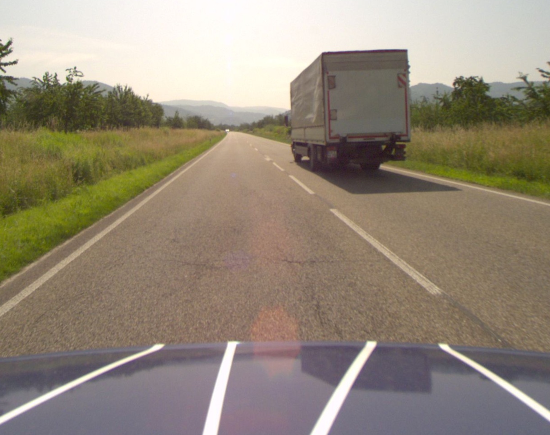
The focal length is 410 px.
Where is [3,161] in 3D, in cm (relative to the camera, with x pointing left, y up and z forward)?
(665, 132, 938)

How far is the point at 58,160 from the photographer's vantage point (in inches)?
446

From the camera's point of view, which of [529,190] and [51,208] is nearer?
[51,208]

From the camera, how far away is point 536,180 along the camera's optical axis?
12059 mm

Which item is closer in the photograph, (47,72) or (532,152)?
(532,152)

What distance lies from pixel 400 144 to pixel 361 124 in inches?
49.3

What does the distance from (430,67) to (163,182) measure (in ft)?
29.1

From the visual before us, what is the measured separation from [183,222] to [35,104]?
40598 millimetres

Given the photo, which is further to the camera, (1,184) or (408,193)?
(408,193)

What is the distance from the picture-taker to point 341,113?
34.1ft

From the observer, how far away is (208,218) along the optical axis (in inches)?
317

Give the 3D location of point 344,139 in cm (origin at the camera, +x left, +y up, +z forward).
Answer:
(-175, 202, 1062)

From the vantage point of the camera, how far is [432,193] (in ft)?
34.8

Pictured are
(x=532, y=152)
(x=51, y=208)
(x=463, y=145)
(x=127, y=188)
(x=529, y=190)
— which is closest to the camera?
(x=51, y=208)

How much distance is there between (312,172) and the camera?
15599 millimetres

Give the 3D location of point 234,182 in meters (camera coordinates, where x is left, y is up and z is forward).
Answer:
(1.38, 1.16, 13.40)

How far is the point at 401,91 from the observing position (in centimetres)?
1072

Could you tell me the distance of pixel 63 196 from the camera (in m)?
10.5

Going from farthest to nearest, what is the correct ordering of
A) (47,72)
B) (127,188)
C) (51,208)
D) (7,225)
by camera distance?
(47,72) → (127,188) → (51,208) → (7,225)

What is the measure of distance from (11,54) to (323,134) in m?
18.5

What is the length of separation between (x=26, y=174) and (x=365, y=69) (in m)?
8.68

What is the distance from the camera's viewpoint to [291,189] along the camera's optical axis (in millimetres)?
11592

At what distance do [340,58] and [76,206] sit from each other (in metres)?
7.33
